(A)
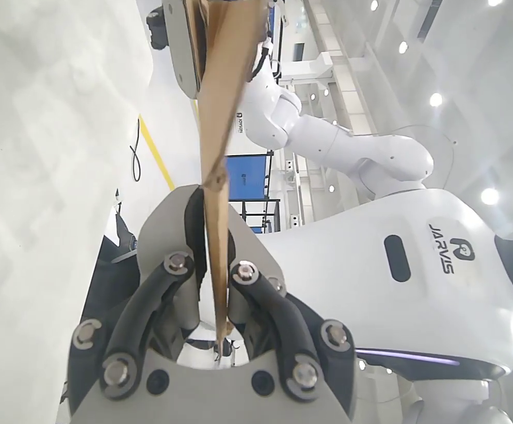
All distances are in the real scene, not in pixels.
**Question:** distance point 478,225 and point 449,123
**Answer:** Approximately 480.8 centimeters

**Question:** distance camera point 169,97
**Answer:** Approximately 233.0 centimeters

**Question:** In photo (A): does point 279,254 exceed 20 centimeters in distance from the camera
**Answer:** Yep

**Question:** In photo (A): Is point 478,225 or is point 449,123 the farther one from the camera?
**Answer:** Point 449,123

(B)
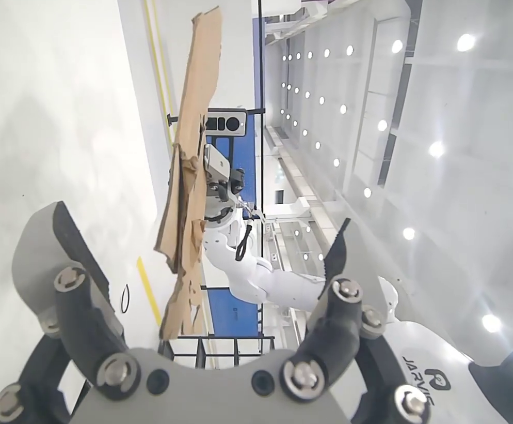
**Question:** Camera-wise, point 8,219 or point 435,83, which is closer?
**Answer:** Point 8,219

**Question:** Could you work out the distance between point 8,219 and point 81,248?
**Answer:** Approximately 22.7 centimeters

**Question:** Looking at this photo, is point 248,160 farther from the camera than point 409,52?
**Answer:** Nope

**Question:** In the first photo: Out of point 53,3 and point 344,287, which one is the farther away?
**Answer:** Point 344,287

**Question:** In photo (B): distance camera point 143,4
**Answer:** Approximately 218.8 centimeters

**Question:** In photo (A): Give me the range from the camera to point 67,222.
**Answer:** Approximately 27.7 centimeters

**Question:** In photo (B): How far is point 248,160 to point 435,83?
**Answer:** Approximately 334.7 centimeters

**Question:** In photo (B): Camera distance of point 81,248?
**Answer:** Approximately 8.3 centimeters

